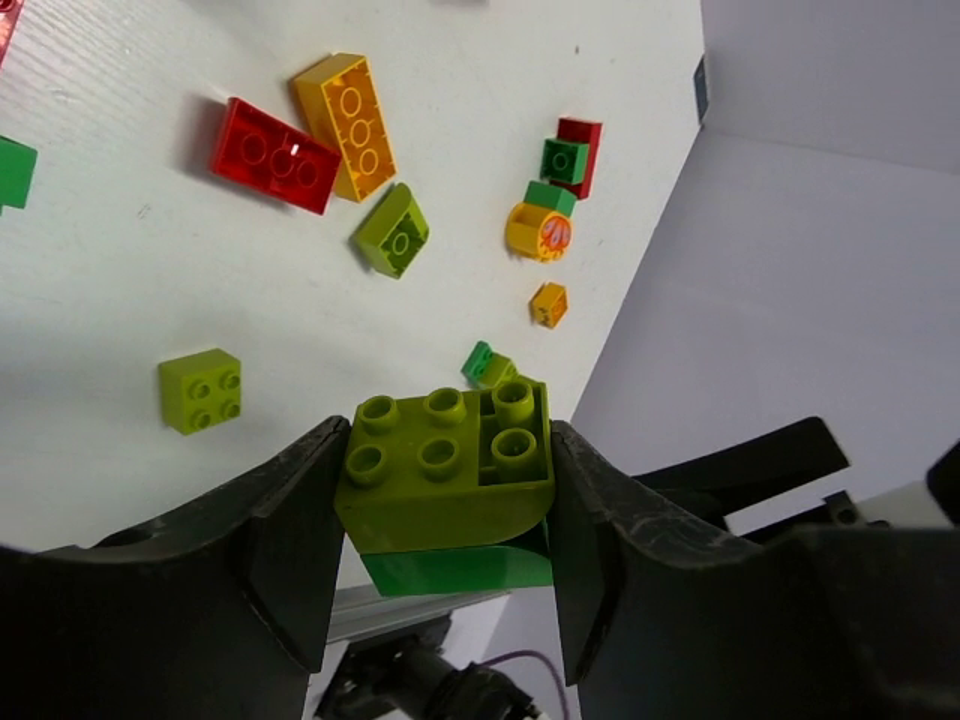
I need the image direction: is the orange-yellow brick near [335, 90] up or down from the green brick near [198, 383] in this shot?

up

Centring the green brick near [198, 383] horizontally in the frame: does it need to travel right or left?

right

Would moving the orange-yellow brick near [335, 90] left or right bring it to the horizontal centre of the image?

right

